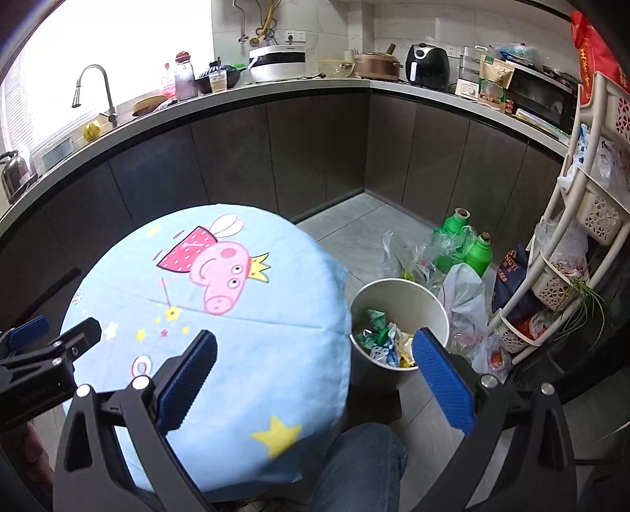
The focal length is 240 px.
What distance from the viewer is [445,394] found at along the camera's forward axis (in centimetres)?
7.2

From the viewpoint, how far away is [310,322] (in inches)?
11.79

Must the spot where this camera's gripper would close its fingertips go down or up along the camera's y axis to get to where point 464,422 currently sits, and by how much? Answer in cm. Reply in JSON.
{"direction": "down", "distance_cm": 1.7}

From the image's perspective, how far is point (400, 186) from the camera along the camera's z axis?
136.5cm

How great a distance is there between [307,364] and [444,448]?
747 millimetres

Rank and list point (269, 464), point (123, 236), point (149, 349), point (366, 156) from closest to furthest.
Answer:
point (269, 464), point (149, 349), point (123, 236), point (366, 156)

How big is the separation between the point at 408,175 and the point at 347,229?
488 millimetres

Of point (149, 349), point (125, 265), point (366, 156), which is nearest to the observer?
point (149, 349)

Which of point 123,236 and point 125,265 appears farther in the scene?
point 123,236

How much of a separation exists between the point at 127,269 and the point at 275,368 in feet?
1.22

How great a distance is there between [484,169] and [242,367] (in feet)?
4.00

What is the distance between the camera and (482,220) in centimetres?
102.0

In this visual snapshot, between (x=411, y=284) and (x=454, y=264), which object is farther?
(x=454, y=264)

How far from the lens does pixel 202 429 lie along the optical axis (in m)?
0.20

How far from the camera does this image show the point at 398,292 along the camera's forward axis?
483 mm

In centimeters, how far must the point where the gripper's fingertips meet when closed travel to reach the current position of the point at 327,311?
18.5

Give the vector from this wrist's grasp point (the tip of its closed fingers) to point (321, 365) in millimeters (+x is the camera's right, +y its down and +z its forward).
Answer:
(5, 82, 131)

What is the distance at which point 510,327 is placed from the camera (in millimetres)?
619

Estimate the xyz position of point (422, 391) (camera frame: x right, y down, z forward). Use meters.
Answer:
(0.380, 0.462, 0.718)

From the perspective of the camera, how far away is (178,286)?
0.35 meters

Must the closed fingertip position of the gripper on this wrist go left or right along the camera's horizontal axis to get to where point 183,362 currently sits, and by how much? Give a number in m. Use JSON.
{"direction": "left", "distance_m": 0.051}

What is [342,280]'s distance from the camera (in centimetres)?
38.4

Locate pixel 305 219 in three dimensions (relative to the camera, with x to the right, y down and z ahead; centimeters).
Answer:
(-6.3, -25.0, 141.7)

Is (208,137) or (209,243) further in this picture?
(208,137)

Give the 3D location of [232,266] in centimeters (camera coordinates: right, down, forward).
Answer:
(-13.6, 0.8, 37.8)

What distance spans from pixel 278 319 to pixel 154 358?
0.19 meters

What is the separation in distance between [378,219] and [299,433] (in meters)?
1.34
